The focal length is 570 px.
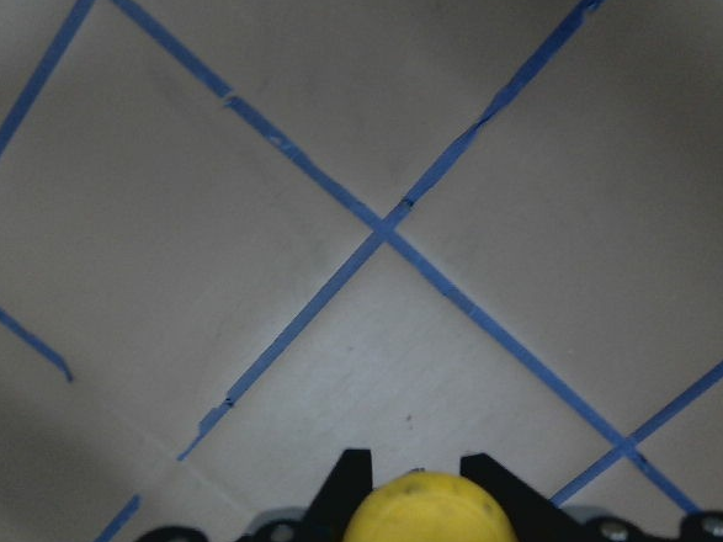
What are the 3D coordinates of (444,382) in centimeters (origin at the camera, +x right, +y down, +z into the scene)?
(6.1, 8.2, 41.9)

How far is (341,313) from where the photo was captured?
0.410 metres

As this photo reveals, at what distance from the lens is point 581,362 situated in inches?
15.88

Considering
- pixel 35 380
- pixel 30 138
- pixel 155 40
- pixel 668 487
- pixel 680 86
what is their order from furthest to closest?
1. pixel 35 380
2. pixel 668 487
3. pixel 30 138
4. pixel 155 40
5. pixel 680 86

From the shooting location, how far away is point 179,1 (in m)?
0.358

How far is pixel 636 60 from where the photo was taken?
13.43 inches

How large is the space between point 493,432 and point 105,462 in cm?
31.4

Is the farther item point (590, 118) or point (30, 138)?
point (30, 138)

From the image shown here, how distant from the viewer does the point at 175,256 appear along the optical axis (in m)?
0.411

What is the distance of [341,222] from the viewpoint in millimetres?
390

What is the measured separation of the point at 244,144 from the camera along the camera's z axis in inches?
15.01

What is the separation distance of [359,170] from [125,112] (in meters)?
0.160

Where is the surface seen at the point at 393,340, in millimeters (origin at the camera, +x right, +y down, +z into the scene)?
(23, 50, 413)

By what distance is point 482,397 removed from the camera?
0.419 m

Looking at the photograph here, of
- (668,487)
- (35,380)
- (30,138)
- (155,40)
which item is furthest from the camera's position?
(35,380)

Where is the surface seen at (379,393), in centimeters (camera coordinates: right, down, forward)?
(1.4, 9.1, 42.7)

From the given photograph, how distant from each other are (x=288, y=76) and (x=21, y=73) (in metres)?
0.180

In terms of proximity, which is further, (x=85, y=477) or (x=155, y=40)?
(x=85, y=477)

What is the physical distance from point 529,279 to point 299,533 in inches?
12.17

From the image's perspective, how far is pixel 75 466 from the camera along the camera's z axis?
18.74 inches

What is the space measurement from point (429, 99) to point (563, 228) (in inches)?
4.81

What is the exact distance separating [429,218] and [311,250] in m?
0.085

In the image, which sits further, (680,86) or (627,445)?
(627,445)
